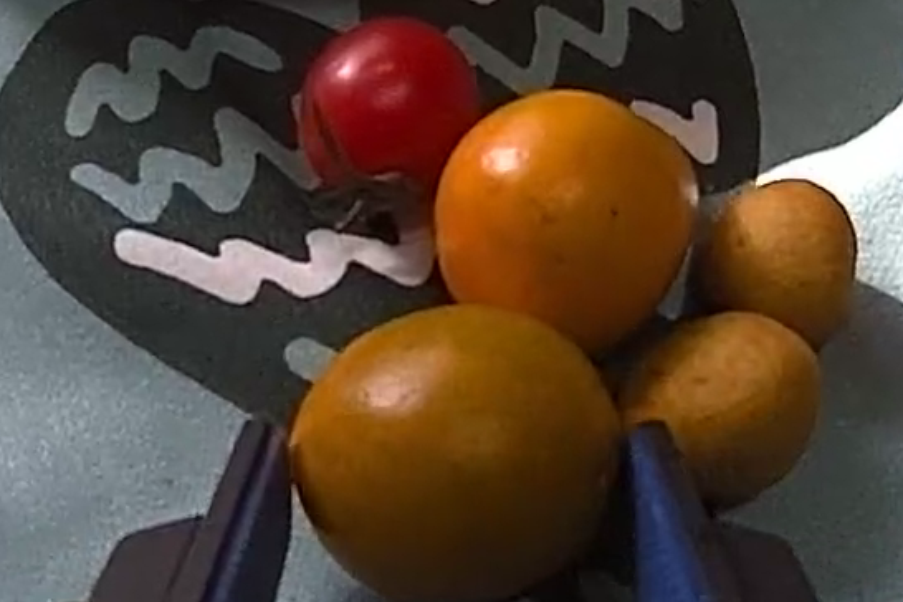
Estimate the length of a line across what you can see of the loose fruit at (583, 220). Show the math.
True size ≈ 3.6 cm
Edge pixels: (445, 164), (686, 262)
Size in the image = sqrt((686 - 445)^2 + (262 - 164)^2) = 260 px
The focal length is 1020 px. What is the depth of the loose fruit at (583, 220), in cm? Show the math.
Distance = focal length * true size / size in the image = 1020 * 3.6 / 260 = 14.1 cm
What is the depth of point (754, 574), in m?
0.090
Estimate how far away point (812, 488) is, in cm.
14.4
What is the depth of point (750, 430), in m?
0.127
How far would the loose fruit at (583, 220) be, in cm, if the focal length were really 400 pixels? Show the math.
Distance = focal length * true size / size in the image = 400 * 3.6 / 260 = 5.5 cm
